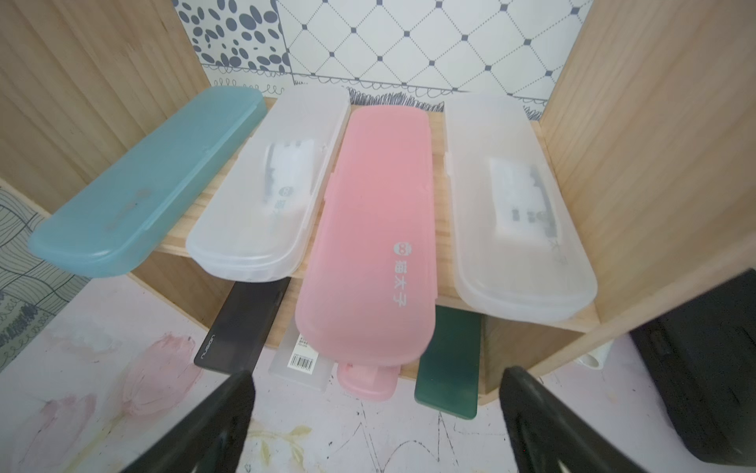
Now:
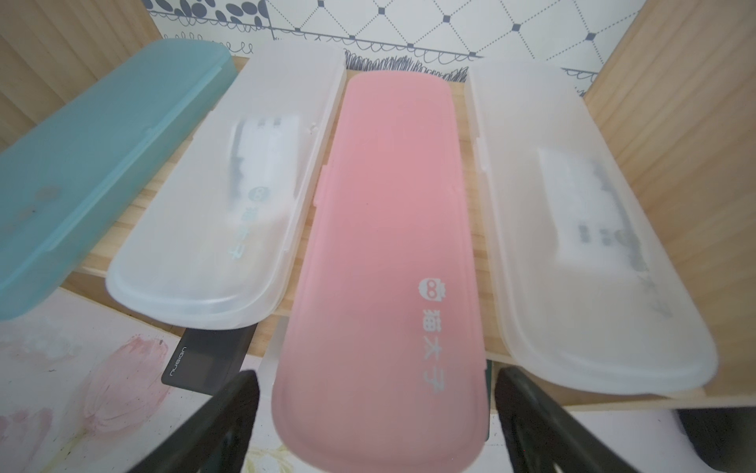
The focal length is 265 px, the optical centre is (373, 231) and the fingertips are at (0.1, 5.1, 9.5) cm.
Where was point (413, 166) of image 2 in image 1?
[396, 173]
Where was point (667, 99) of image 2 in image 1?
[581, 119]
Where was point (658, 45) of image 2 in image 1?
[578, 80]
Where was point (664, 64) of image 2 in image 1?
[580, 95]
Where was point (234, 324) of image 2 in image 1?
[269, 276]
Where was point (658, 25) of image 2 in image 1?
[578, 66]
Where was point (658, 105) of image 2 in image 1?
[577, 123]
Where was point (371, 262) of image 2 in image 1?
[362, 234]
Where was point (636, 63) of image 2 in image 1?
[567, 93]
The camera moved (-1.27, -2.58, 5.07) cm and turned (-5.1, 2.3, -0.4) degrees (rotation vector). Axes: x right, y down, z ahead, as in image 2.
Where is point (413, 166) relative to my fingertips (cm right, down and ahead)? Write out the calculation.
In image 1: (396, 173)
Lens distortion: small
Corrected for the turn = (396, 173) rotated by (5.1, -2.3, 0.4) degrees = (386, 148)
Shift in x = 386 - 413 = -27 px
Pixels from centre = 386 - 373 = 13 px
Depth = (focal length * move right - pixels from centre * move ahead) / shift = (265 * (-1.27) - 13 * 5.07) / (-27) = (-336.55 - 65.91) / (-27) = -402.46 / (-27) = 14.9 cm
Right of the camera: about 2.2 cm
Down from the camera: about -3.4 cm
From the fingertips = (right, down, depth) - fingertips = (2.2, -3.4, 14.9) - (0.1, 5.1, 9.5) = (2.1, -8.5, 5.4) cm
If I closed now, would that point be between the fingertips? no
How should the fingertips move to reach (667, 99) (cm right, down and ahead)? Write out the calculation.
In image 1: (581, 119)
Lens distortion: small
Corrected for the turn = (581, 119) rotated by (5.1, -2.3, 0.4) degrees = (573, 96)
Shift in x = 573 - 667 = -94 px
Pixels from centre = 573 - 373 = 200 px
Depth = (focal length * move right - pixels from centre * move ahead) / shift = (265 * (-1.27) - 200 * 5.07) / (-94) = (-336.55 - 1014) / (-94) = -1350.55 / (-94) = 14.4 cm
Right of the camera: about 16.1 cm
Down from the camera: about -6.7 cm
From the fingertips = (right, down, depth) - fingertips = (16.1, -6.7, 14.4) - (0.1, 5.1, 9.5) = (16.0, -11.8, 4.9) cm
If I closed now, would that point be between the fingertips? no
